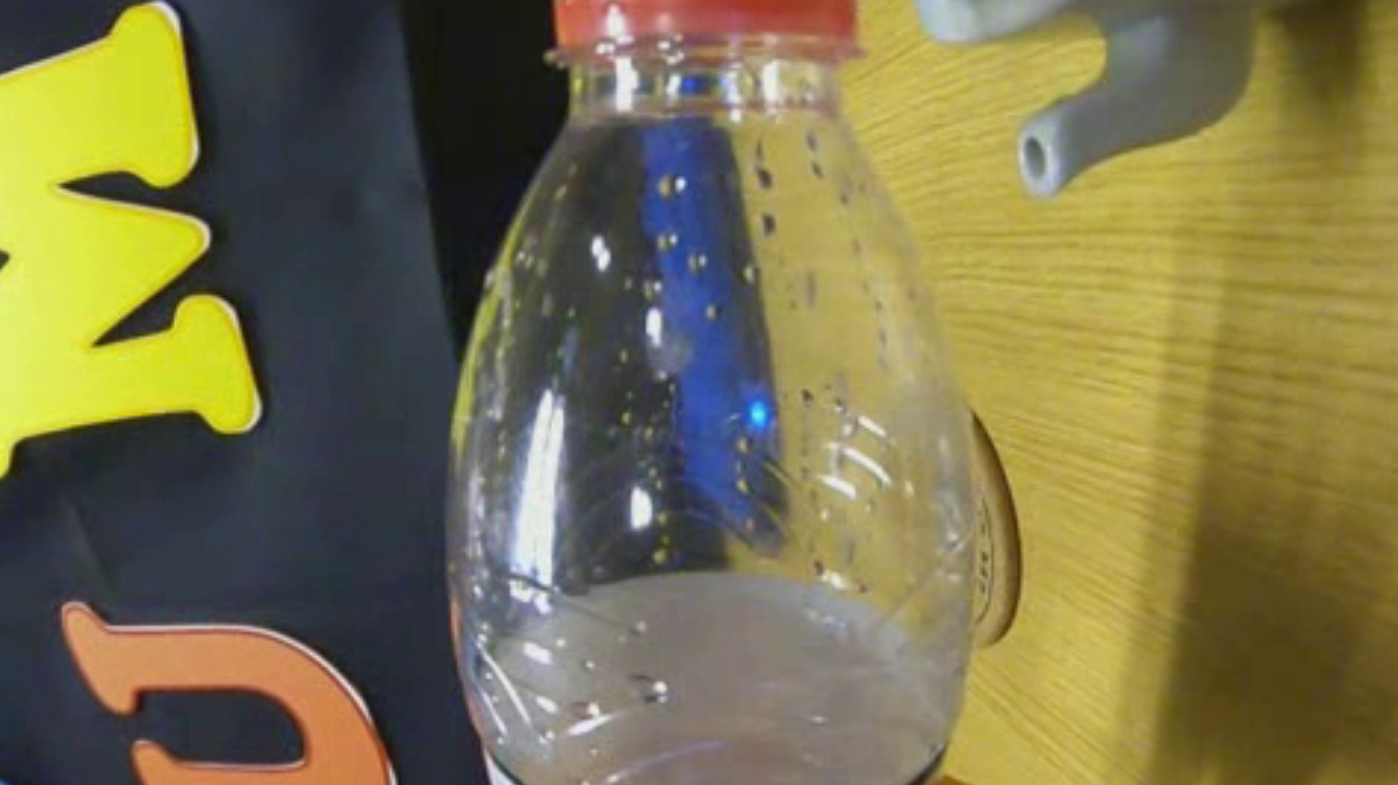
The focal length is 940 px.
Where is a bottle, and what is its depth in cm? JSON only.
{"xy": [712, 538], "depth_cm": 8.5}
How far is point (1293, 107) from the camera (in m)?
0.139
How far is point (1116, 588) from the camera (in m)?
0.220
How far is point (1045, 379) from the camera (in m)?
0.238
